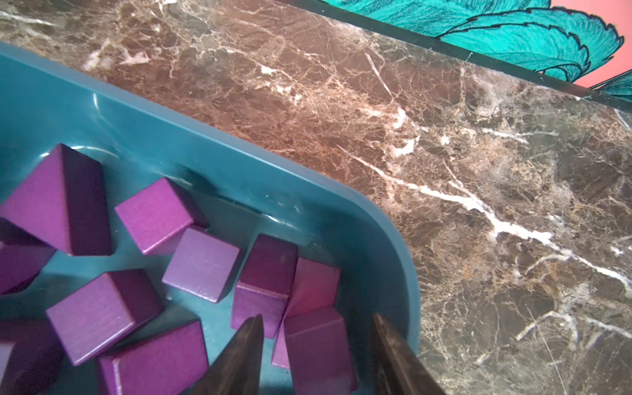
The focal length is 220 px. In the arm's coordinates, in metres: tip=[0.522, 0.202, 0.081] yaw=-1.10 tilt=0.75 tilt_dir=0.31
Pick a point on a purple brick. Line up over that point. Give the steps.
Purple brick: at (266, 277)
Spot straight below the gripper: (305, 313)
Error right in the picture ~ -0.023 m
Error up in the picture ~ 0.019 m
Picture right, in the arm's axes = (cos(yaw), sin(yaw)) = (cos(-1.10), sin(-1.10)) = (0.454, -0.891)
Picture up, in the arm's axes = (-sin(yaw), cos(yaw)) = (0.891, 0.454)
Move = error right * picture right + error up * picture up = -0.023 * (0.454, -0.891) + 0.019 * (0.891, 0.454) = (0.006, 0.029) m
New position = tip + move = (0.522, 0.202) + (0.006, 0.029) = (0.528, 0.231) m
Distance to move = sqrt(0.006**2 + 0.029**2) = 0.030 m
Already lined up (within 0.02 m)? 0.030 >= 0.02, so no
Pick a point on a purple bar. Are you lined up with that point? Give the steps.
Purple bar: at (156, 366)
Spot straight below the gripper: (305, 313)
Error right in the picture ~ -0.078 m
Error up in the picture ~ -0.023 m
Picture right, in the arm's axes = (cos(yaw), sin(yaw)) = (cos(-1.10), sin(-1.10)) = (0.454, -0.891)
Picture up, in the arm's axes = (-sin(yaw), cos(yaw)) = (0.891, 0.454)
Move = error right * picture right + error up * picture up = -0.078 * (0.454, -0.891) + (-0.023) * (0.891, 0.454) = (-0.056, 0.059) m
New position = tip + move = (0.522, 0.202) + (-0.056, 0.059) = (0.466, 0.261) m
Distance to move = sqrt((-0.056)**2 + 0.059**2) = 0.081 m
Lined up (within 0.02 m)? 0.081 >= 0.02, so no
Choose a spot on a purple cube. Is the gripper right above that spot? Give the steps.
Purple cube: at (115, 303)
Spot straight below the gripper: (305, 313)
Error right in the picture ~ -0.096 m
Error up in the picture ~ 0.007 m
Picture right, in the arm's axes = (cos(yaw), sin(yaw)) = (cos(-1.10), sin(-1.10)) = (0.454, -0.891)
Picture up, in the arm's axes = (-sin(yaw), cos(yaw)) = (0.891, 0.454)
Move = error right * picture right + error up * picture up = -0.096 * (0.454, -0.891) + 0.007 * (0.891, 0.454) = (-0.037, 0.089) m
New position = tip + move = (0.522, 0.202) + (-0.037, 0.089) = (0.485, 0.291) m
Distance to move = sqrt((-0.037)**2 + 0.089**2) = 0.096 m
Lined up (within 0.02 m)? 0.096 >= 0.02, so no
